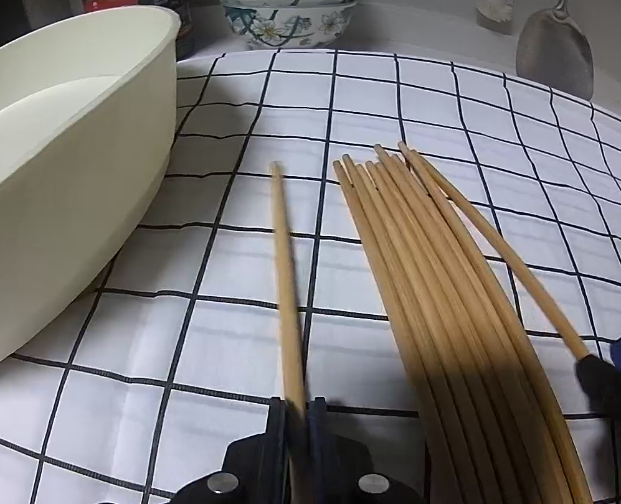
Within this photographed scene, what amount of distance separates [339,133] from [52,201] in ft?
0.565

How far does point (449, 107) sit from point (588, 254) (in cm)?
14.2

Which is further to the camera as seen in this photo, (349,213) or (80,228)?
(349,213)

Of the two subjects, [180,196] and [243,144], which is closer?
[180,196]

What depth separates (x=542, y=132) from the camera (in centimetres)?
25.5

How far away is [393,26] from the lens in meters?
0.357

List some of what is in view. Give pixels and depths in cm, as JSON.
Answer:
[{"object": "cream oval tub", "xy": [98, 178], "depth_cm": 11.7}, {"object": "single bamboo chopstick", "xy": [284, 259], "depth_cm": 16.3}, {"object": "checked cloth", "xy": [484, 110], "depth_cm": 25.9}, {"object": "metal spatula", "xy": [555, 54], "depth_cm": 27.0}]

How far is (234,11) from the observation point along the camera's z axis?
26.7 centimetres

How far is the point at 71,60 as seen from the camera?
0.240m

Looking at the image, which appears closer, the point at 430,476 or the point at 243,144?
the point at 430,476

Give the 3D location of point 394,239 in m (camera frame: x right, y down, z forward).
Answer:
(0.038, -0.006, 0.171)

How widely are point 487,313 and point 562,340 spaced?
43 millimetres

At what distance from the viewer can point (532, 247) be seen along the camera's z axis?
7.09 inches

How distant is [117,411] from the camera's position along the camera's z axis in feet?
0.383

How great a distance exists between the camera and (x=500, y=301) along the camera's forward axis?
15.2 cm

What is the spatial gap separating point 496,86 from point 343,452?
301mm

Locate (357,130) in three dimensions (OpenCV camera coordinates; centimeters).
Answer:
(3.0, -7.8, 23.4)

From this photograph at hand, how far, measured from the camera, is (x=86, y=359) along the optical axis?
0.422 feet
